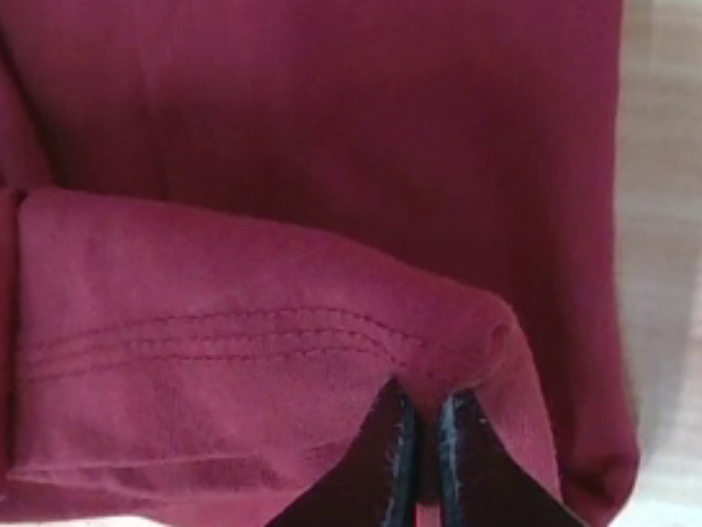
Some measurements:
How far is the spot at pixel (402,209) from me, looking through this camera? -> 8.7in
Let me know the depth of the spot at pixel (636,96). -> 7.9in
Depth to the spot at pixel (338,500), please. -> 3.8in
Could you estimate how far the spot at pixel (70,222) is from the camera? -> 7.7in
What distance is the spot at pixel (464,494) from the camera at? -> 3.8in
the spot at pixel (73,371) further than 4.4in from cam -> yes
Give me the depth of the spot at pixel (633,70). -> 7.8in
